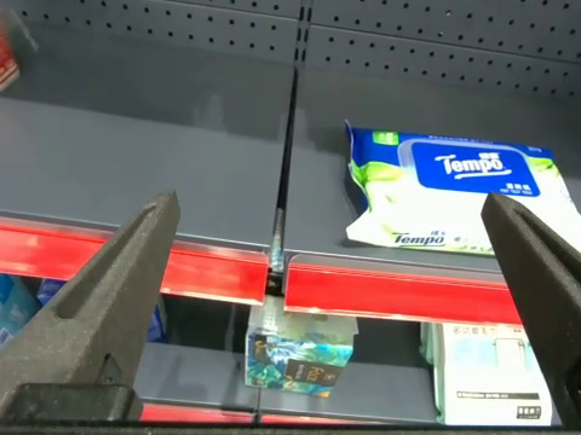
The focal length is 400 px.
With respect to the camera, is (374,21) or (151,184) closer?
(151,184)

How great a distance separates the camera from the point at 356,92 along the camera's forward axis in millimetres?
478

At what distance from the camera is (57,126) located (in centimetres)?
37.0

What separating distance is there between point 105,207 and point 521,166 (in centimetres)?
33.5

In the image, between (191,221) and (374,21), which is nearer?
(191,221)

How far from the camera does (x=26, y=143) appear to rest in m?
0.350

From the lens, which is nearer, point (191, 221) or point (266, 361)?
point (191, 221)

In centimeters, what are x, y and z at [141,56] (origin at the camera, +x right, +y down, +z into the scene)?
(-17.3, -18.8, 47.1)

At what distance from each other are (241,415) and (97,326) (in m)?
0.610

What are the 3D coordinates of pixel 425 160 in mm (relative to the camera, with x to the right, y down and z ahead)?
(111, -47, 326)

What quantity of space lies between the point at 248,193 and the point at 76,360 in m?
0.275

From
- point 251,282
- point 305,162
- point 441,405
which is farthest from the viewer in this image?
point 441,405

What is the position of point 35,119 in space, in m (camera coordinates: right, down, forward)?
(-0.233, -0.090, 0.373)

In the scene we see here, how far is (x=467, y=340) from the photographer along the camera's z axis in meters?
0.643

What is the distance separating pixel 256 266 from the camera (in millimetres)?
299

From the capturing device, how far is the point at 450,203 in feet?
0.985

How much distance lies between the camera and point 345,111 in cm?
44.6

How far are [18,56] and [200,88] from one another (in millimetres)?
200

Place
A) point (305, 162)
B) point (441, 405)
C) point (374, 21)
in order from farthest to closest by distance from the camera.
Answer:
1. point (441, 405)
2. point (374, 21)
3. point (305, 162)

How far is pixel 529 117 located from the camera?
483 mm

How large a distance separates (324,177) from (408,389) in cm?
47.4

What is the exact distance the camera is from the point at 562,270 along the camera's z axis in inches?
3.53

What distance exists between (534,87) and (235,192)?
0.430 metres
